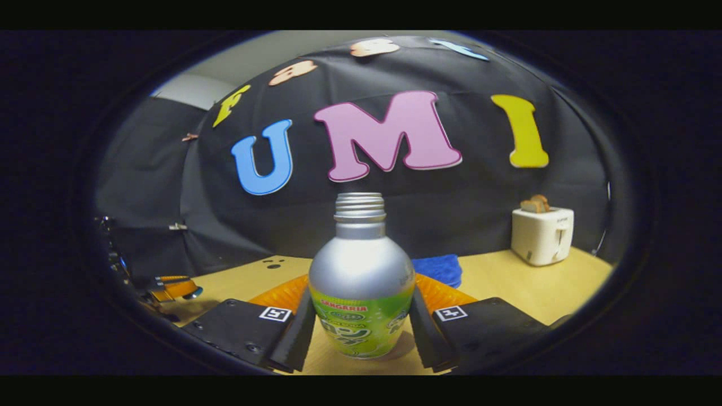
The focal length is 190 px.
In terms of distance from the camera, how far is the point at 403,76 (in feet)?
1.197

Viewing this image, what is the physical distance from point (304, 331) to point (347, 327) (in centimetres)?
2.5

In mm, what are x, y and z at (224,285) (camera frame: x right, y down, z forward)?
(-490, 313, 434)

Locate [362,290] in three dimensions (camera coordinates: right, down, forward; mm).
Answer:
(0, 43, 76)

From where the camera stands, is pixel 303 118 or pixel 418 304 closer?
pixel 418 304

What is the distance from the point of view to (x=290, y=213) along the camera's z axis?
0.569m

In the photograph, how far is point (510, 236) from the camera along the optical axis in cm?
39.1

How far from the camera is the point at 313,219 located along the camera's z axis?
0.553 m

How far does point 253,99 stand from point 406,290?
0.794 m

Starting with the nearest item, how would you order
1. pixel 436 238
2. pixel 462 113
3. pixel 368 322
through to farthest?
pixel 368 322
pixel 462 113
pixel 436 238

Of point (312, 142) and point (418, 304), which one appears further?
point (312, 142)

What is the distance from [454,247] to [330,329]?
0.469 meters

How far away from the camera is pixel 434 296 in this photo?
0.091 metres

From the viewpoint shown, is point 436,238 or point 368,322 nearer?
point 368,322

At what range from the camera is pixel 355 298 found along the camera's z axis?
75 mm

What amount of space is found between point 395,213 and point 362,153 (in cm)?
20.0

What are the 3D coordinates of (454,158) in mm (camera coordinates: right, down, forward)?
(229, -139, 389)

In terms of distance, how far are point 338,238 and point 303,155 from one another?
476 mm

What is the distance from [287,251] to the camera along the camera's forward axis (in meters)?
0.628

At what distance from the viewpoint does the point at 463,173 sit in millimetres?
394

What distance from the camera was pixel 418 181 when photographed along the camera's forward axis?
435 millimetres

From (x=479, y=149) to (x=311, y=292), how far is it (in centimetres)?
47.9

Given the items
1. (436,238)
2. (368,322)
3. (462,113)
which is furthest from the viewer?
(436,238)
